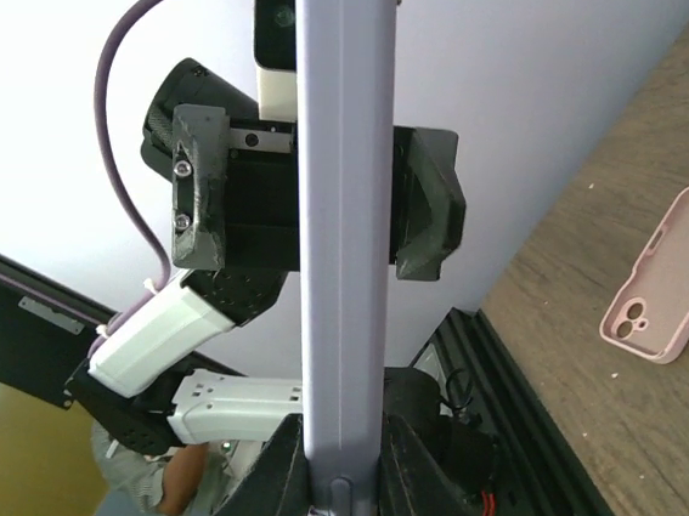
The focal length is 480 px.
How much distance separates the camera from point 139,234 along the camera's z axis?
70.7 cm

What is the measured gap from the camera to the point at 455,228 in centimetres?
13.4

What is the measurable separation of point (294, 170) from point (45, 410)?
118.00 inches

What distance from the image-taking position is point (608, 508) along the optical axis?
0.339m

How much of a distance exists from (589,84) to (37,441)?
297.1 cm

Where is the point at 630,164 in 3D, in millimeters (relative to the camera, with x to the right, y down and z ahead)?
(312, -102, 522)

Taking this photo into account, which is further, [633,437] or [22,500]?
[22,500]

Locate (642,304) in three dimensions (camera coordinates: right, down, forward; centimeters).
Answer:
(25.3, 3.9, 40.3)

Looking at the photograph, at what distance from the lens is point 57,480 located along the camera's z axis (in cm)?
244.0

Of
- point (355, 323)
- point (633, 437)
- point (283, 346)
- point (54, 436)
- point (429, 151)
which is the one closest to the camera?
point (355, 323)

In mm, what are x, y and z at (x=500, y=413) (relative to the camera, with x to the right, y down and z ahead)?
(163, 163, 494)

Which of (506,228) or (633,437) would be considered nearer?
(633,437)

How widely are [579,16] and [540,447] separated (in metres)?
0.534

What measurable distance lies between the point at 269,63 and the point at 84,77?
56.0 centimetres

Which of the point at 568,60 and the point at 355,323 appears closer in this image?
the point at 355,323

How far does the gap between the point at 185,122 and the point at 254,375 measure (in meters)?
0.685

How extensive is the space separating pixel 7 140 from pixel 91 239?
0.566 feet

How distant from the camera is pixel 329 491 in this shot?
0.071 metres

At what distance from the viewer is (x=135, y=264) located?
0.725 meters

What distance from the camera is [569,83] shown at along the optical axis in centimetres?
64.2

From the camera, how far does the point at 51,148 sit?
25.94 inches

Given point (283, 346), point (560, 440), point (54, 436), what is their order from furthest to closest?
point (54, 436)
point (283, 346)
point (560, 440)

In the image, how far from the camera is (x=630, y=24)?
619 mm
